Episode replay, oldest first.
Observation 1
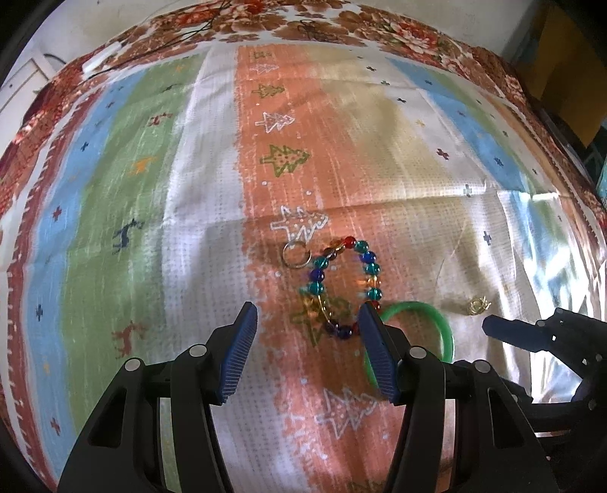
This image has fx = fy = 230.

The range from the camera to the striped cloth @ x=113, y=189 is 16.3 cm.
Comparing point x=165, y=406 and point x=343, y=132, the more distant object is point x=343, y=132.
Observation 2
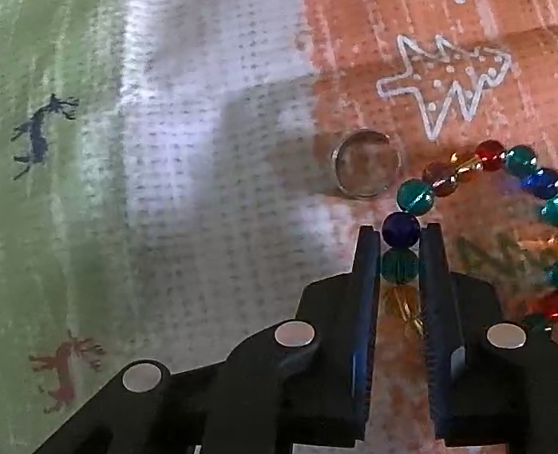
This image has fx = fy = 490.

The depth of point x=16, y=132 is 17.0 cm.
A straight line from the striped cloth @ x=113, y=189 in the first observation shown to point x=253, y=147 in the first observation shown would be 14.9 cm long.
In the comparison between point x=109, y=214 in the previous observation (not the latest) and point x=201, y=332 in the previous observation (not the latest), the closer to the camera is point x=201, y=332 in the previous observation (not the latest).
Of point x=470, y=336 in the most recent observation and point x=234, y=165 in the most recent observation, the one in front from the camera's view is point x=470, y=336 in the most recent observation.
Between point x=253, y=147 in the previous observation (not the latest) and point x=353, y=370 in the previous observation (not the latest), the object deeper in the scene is point x=253, y=147 in the previous observation (not the latest).
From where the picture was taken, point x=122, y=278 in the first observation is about 13.4 cm away.
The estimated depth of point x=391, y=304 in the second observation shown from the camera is 13.0 cm.
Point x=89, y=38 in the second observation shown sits 16.9 cm from the camera.
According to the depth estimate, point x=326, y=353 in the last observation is 8.4 cm from the camera.
